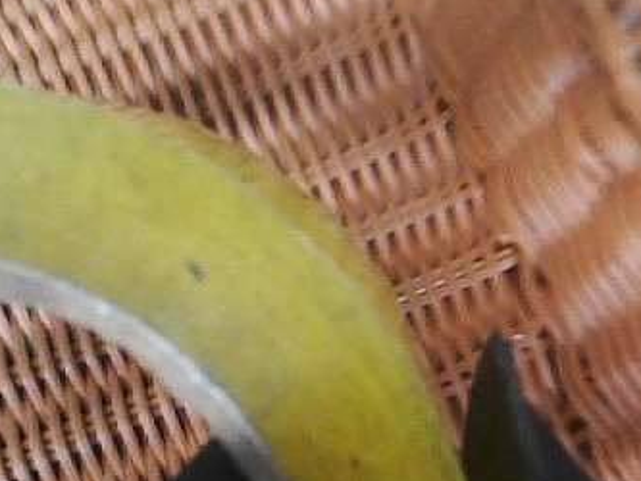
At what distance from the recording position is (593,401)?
207mm

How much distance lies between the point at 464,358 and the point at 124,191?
5.92 inches

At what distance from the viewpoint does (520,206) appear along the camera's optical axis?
21.0cm

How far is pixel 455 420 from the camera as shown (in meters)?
0.22

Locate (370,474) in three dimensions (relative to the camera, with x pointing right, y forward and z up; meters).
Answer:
(0.004, 0.084, -0.021)

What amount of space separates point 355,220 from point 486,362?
105 mm

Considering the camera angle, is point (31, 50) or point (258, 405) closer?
point (258, 405)

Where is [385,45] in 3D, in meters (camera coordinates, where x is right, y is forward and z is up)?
(0.016, 0.234, 0.048)

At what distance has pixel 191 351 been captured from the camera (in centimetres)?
8.2

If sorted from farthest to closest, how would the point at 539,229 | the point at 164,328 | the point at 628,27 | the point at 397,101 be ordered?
the point at 397,101 → the point at 539,229 → the point at 628,27 → the point at 164,328

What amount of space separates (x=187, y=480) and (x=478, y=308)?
0.458ft

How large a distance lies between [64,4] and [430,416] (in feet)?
0.64

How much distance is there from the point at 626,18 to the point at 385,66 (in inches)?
2.84

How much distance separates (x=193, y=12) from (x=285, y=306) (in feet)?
0.57

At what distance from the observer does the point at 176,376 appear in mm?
83

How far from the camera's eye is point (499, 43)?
0.20m

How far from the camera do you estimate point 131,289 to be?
0.266 feet

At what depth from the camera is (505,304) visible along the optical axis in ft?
0.72

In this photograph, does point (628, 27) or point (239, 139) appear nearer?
point (628, 27)

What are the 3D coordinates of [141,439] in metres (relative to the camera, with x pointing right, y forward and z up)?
(-0.043, 0.231, -0.048)

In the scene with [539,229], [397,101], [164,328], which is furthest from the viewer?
[397,101]

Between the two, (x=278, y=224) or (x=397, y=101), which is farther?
(x=397, y=101)

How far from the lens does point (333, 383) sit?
83 mm
